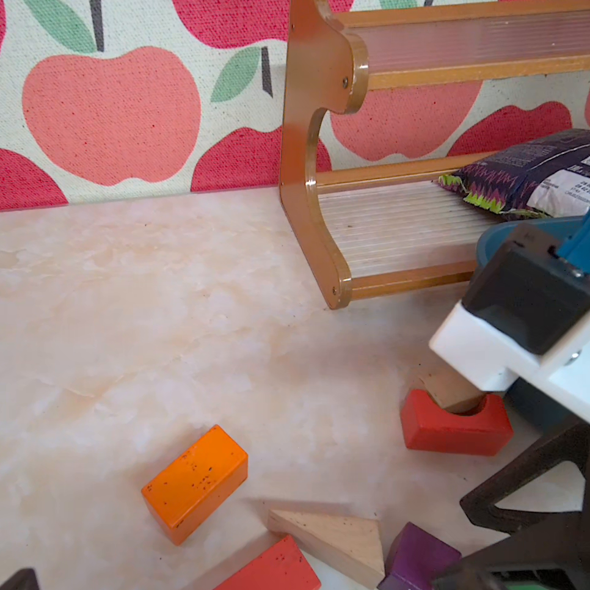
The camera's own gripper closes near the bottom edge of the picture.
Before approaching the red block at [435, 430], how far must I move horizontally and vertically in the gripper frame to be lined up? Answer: 4.8 inches to the right and 2.7 inches down
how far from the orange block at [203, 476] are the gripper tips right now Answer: 5.7 inches
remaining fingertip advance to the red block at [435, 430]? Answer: 5.8 inches
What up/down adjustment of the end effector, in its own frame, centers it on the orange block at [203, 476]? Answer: 3.1 inches down
